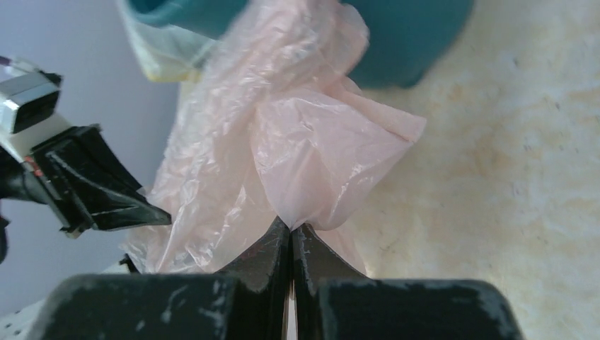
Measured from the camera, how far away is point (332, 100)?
0.517 feet

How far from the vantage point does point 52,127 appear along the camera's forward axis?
11.25 inches

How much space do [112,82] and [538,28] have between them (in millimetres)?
815

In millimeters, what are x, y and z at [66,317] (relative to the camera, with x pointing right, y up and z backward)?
(-23, -15, -30)

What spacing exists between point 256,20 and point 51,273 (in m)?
0.801

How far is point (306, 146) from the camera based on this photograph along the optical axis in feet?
0.499

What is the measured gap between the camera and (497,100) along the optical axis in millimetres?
296

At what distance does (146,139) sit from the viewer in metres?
0.802

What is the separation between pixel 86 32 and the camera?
0.684 meters

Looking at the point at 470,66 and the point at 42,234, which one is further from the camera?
the point at 42,234

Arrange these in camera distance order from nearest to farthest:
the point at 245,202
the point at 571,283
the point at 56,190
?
the point at 245,202 < the point at 571,283 < the point at 56,190

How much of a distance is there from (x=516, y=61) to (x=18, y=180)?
0.500 m

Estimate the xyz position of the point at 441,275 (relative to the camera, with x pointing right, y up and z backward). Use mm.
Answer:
(148, -109, -318)

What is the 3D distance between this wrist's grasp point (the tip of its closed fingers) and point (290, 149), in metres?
0.032

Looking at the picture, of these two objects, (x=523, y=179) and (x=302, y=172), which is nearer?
(x=302, y=172)

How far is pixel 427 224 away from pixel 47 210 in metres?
0.769

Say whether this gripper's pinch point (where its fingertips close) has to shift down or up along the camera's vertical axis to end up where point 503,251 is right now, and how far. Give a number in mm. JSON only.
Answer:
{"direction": "down", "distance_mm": 53}

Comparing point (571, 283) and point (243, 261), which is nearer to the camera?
point (243, 261)

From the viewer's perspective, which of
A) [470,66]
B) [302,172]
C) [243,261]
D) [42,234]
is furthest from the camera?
[42,234]

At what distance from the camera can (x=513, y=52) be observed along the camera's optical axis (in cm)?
29.0

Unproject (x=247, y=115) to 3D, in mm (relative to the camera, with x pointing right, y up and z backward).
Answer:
(-30, 32, -174)

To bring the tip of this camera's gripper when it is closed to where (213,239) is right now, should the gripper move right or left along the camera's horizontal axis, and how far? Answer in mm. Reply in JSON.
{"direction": "left", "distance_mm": 59}

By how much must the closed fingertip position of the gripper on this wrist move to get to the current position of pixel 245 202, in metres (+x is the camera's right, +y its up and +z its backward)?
(-0.032, 0.001, -0.051)

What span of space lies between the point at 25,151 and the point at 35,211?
0.515 m

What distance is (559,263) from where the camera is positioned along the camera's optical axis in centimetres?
25.5

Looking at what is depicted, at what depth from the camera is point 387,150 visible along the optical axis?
149 mm

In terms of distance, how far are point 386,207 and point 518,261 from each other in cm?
13.8
